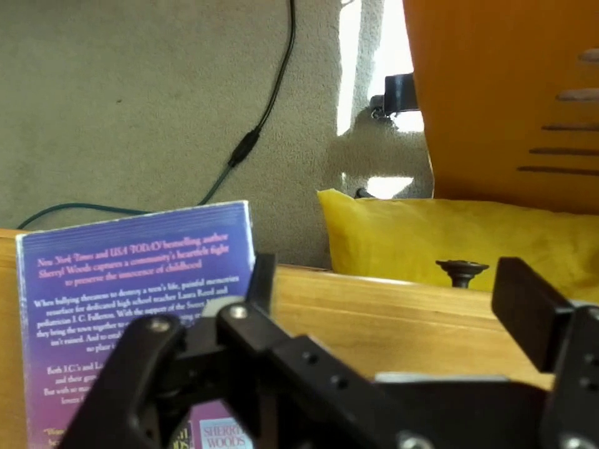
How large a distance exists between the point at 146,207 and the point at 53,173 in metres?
0.275

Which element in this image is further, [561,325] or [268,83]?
[268,83]

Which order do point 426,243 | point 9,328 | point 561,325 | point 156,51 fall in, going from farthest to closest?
point 156,51, point 426,243, point 9,328, point 561,325

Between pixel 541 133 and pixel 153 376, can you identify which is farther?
pixel 541 133

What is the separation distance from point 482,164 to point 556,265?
0.431ft

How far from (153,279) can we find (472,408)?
0.135m

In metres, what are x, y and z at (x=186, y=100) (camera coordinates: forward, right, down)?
(1.060, -0.260, -0.287)

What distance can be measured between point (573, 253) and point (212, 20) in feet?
3.036

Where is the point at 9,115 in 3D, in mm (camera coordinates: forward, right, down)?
(1172, -741, -279)

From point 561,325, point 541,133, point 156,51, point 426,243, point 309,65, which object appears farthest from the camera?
point 156,51

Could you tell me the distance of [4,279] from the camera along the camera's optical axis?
0.779 ft

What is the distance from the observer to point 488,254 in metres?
0.454

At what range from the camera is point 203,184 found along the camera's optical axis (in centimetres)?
103.0

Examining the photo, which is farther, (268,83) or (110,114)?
(110,114)

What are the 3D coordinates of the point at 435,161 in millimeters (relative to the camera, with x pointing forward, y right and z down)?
(425, 126, -58)

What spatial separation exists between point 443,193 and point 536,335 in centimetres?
38.6

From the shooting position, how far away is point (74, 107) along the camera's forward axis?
112.8 centimetres

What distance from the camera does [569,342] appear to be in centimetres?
9.8

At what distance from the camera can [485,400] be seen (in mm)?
90

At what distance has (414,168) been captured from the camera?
3.103ft

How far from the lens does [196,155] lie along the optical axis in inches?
40.98

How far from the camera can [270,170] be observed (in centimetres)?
100.1

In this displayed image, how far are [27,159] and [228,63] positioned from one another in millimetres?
566
